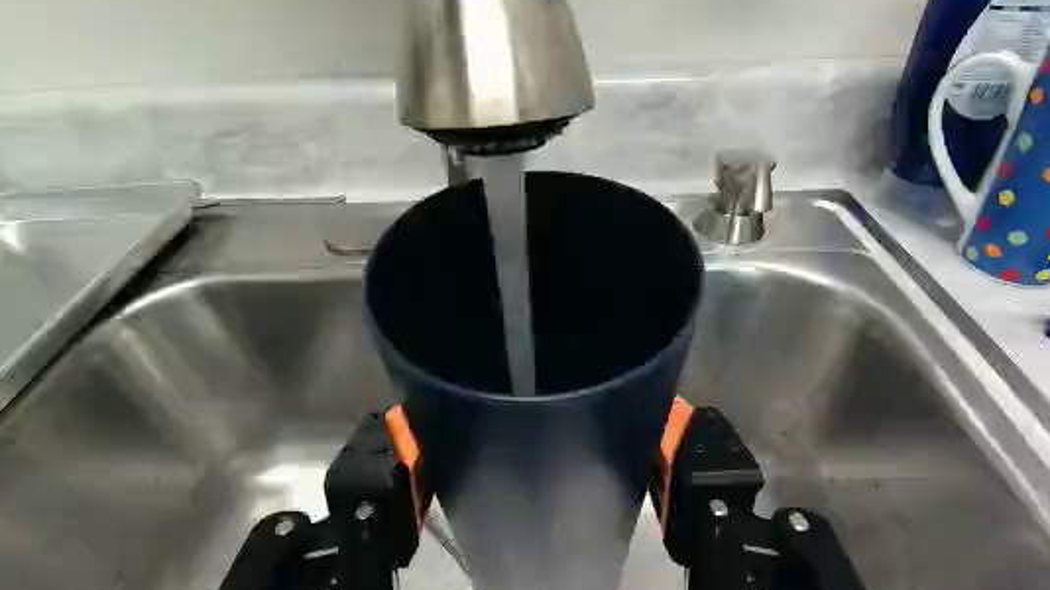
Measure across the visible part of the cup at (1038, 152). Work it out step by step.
True span ≈ 13.4 cm
Endpoints: (1038, 65), (1038, 284)
Span in the image = 284 - 65 = 219 px
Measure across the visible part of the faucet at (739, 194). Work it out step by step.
True span ≈ 6.7 cm
Endpoints: (724, 242), (754, 151)
Span in the image = sqrt((754 - 724)^2 + (242 - 151)^2) = 96 px
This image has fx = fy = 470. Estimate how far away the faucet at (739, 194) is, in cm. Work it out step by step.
Distance = focal length * true span / span in the image = 470 * 6.7 / 96 = 32.8 cm
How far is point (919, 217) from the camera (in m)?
0.364
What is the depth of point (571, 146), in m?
0.408
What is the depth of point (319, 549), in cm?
11.7
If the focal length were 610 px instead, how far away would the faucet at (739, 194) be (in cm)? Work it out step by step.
Distance = focal length * true span / span in the image = 610 * 6.7 / 96 = 42.6 cm
